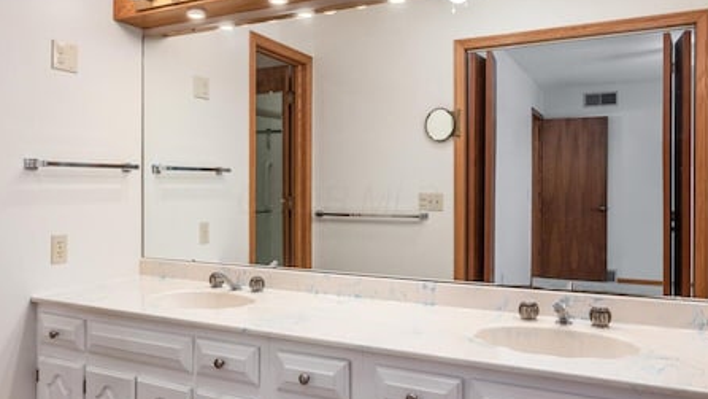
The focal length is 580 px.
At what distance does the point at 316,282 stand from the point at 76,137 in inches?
44.0

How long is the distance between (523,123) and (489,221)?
347 mm

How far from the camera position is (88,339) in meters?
1.98

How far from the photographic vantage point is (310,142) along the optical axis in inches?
91.2

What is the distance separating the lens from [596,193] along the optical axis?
72.7 inches

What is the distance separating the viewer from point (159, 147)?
8.55 ft

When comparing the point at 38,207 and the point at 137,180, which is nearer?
the point at 38,207

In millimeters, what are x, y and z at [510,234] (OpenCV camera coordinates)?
(520, 116, 1951)

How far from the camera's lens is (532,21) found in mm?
1913

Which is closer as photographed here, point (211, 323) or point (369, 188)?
point (211, 323)

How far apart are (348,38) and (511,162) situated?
2.54 feet

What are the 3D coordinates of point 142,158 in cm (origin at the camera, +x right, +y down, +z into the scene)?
(-96, -19, 260)

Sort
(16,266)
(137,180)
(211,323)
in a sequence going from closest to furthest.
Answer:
(211,323)
(16,266)
(137,180)

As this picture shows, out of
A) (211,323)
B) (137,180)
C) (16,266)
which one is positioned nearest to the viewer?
(211,323)

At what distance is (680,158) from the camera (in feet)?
5.76

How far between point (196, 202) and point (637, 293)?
1.78m

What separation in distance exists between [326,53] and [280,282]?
3.00 ft

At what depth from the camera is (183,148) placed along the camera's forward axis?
102 inches

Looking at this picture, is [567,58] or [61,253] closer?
[567,58]

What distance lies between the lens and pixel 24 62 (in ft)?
6.83

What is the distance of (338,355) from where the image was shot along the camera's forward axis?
1544mm

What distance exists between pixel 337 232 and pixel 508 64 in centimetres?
87

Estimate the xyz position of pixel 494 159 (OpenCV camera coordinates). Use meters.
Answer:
(0.48, -0.14, 2.00)
